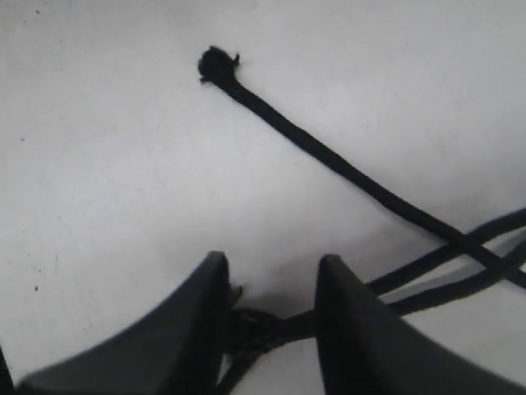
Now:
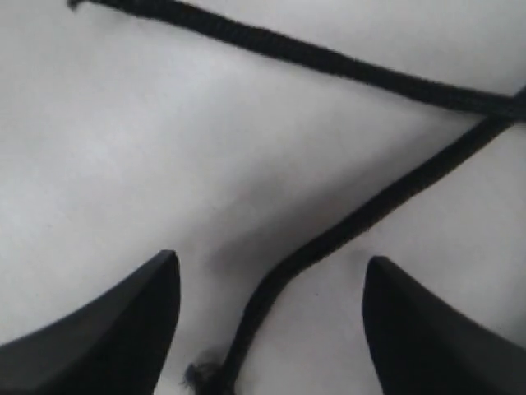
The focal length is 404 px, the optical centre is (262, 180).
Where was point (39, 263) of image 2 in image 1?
[86, 266]
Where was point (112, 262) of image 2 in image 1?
[142, 280]
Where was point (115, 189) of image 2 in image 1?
[164, 225]
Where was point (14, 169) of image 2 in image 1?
[96, 191]
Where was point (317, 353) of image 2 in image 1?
out of view
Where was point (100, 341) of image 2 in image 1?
on the gripper
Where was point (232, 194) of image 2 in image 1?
[248, 251]
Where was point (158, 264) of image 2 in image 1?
on the gripper
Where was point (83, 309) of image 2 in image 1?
on the gripper
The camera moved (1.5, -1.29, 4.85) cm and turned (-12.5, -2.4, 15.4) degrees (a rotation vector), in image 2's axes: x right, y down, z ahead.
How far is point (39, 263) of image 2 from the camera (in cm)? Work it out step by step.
Same point in image 1: (86, 266)
Lens distortion: small
With the camera's turn undone = (86, 266) rotated by (12.5, 2.4, -15.4) degrees = (127, 216)
Disparity in x = 127 - 39 = 88 px
Pixels from centre = 127 - 262 = -135 px
Depth = (focal length × move right - pixels from centre × move ahead) / disparity = (404 × 1.5 - (-135) × 4.85) / 88 = (606 - (-654.75)) / 88 = 1260.75 / 88 = 14.3 cm
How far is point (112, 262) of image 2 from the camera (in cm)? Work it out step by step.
Same point in image 1: (142, 280)
Lens distortion: small
With the camera's turn undone = (142, 280) rotated by (12.5, 2.4, -15.4) degrees = (182, 215)
Disparity in x = 182 - 112 = 70 px
Pixels from centre = 182 - 262 = -80 px
Depth = (focal length × move right - pixels from centre × move ahead) / disparity = (404 × 1.5 - (-80) × 4.85) / 70 = (606 - (-388)) / 70 = 994 / 70 = 14.2 cm
